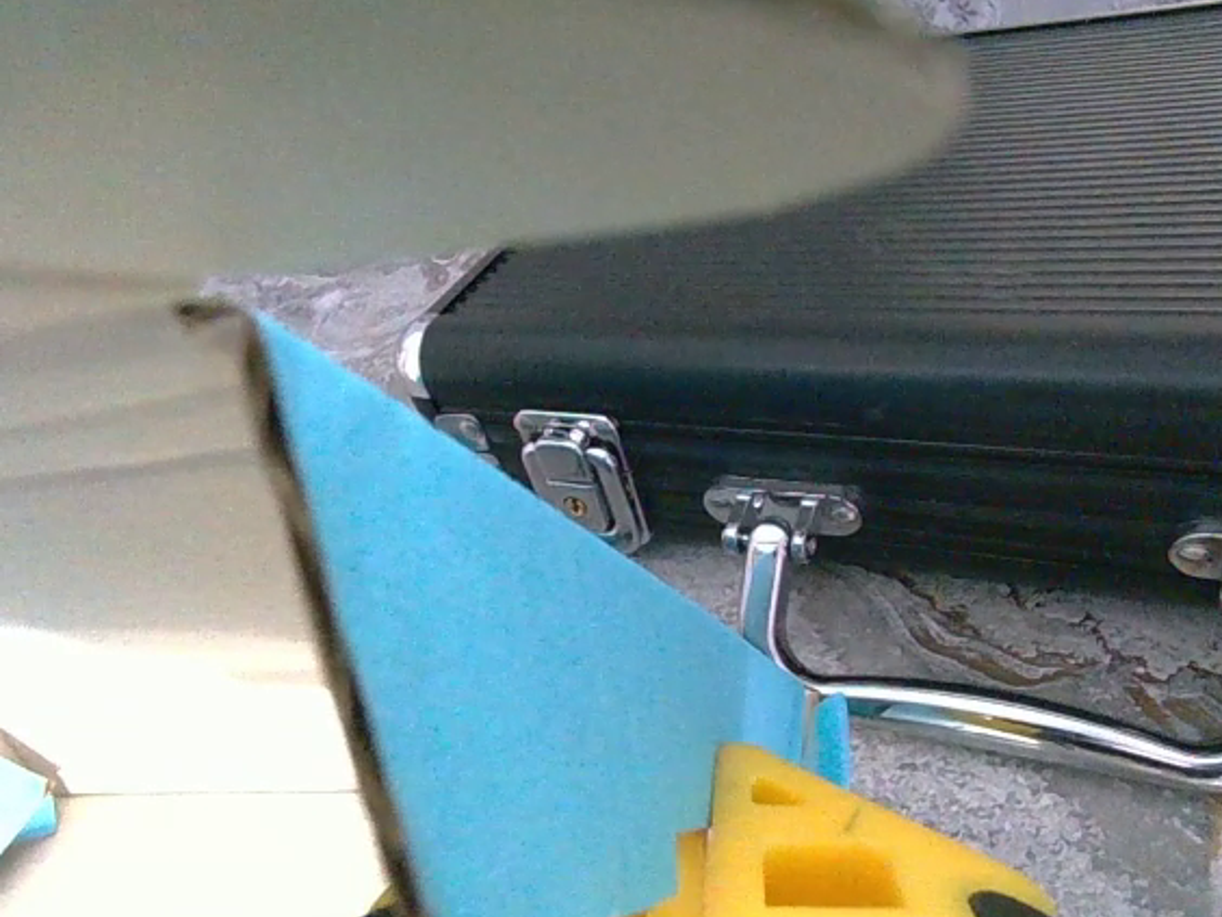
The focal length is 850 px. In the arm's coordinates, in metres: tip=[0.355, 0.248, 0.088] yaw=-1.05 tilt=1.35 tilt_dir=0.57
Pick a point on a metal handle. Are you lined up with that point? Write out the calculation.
Metal handle: pixel (960, 714)
Spot straight below the gripper: (705, 802)
Gap right in the picture: about 0.038 m
Gap up in the picture: about 0.048 m
Picture right, in the arm's axes = (cos(yaw), sin(yaw)) = (cos(-1.05), sin(-1.05)) = (0.498, -0.867)
Picture up, in the arm's axes = (-sin(yaw), cos(yaw)) = (0.867, 0.498)
Move = gap right * picture right + gap up * picture up = 0.038 * (0.498, -0.867) + 0.048 * (0.867, 0.498) = (0.061, -0.009) m
Goal = tip + move = (0.355, 0.248) + (0.061, -0.009) = (0.416, 0.239) m
Distance to move = sqrt(0.061^2 + (-0.009)^2) = 0.062 m
Lined up (within 0.02 m)? 0.062 >= 0.02, so no
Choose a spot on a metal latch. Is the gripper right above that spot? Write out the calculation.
Metal latch: pixel (575, 458)
Spot straight below the gripper: (705, 802)
Gap right in the picture: about -0.033 m
Gap up in the picture: about 0.104 m
Picture right, in the arm's axes = (cos(yaw), sin(yaw)) = (cos(-1.05), sin(-1.05)) = (0.498, -0.867)
Picture up, in the arm's axes = (-sin(yaw), cos(yaw)) = (0.867, 0.498)
Move = gap right * picture right + gap up * picture up = -0.033 * (0.498, -0.867) + 0.104 * (0.867, 0.498) = (0.074, 0.080) m
Goal = tip + move = (0.355, 0.248) + (0.074, 0.080) = (0.429, 0.328) m
Distance to move = sqrt(0.074^2 + 0.080^2) = 0.109 m
Lined up (within 0.02 m)? 0.109 >= 0.02, so no
